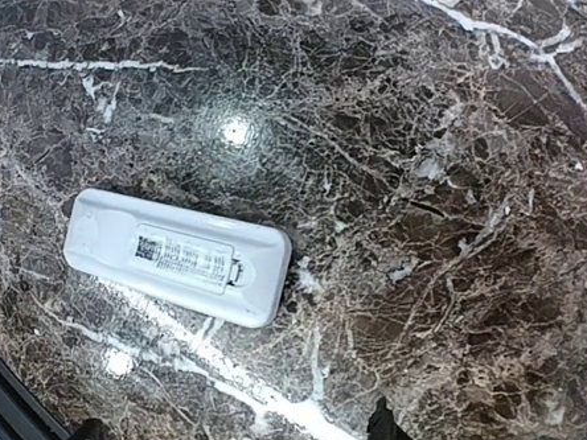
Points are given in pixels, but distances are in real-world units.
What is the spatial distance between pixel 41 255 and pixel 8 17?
0.717 feet

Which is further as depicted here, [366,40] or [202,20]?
[202,20]

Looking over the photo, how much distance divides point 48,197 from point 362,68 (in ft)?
0.699

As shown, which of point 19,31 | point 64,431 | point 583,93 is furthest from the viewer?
point 19,31

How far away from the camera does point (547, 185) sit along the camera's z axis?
0.645 feet

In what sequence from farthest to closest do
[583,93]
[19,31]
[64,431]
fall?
[19,31] > [64,431] > [583,93]

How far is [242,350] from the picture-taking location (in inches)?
8.82

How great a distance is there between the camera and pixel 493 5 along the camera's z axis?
211mm

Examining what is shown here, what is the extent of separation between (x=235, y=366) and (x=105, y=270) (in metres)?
0.087

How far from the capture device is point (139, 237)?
0.726ft

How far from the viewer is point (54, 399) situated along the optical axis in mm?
250

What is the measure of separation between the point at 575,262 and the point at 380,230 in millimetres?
99

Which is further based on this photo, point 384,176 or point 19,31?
point 19,31

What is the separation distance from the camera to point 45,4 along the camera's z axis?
296 millimetres

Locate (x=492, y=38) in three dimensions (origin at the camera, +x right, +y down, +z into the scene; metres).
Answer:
(0.107, -0.093, 0.210)

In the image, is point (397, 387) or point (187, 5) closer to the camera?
point (397, 387)

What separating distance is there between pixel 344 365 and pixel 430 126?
12.3cm

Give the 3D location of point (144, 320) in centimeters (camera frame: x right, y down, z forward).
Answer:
(-8.3, 5.7, 24.0)

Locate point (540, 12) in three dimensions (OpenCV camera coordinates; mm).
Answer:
(137, -110, 205)

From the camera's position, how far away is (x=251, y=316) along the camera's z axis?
0.206 metres

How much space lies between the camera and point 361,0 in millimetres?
230

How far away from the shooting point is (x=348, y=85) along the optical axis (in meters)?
0.227

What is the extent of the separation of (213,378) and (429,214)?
0.450 feet
